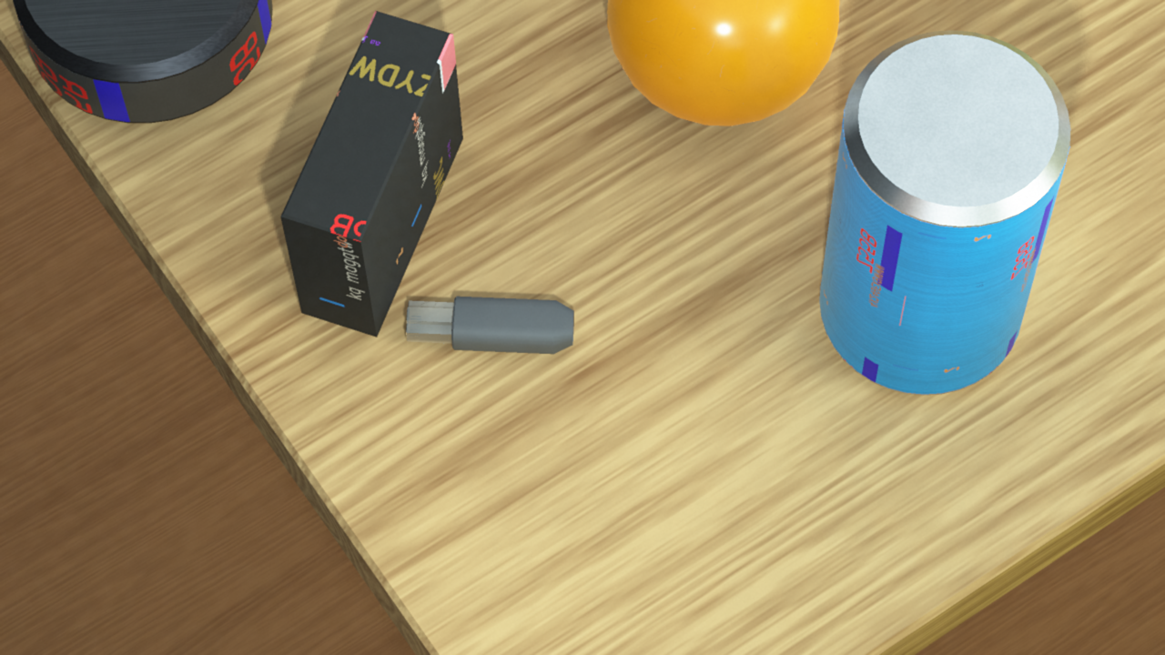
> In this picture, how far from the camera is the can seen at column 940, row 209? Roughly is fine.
I'd say 83 centimetres.
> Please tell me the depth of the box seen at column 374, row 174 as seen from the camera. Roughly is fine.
About 90 centimetres from the camera.
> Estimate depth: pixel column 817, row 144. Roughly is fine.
Close to 98 centimetres.
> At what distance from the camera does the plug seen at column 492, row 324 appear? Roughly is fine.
The camera is 94 centimetres from the plug seen at column 492, row 324.
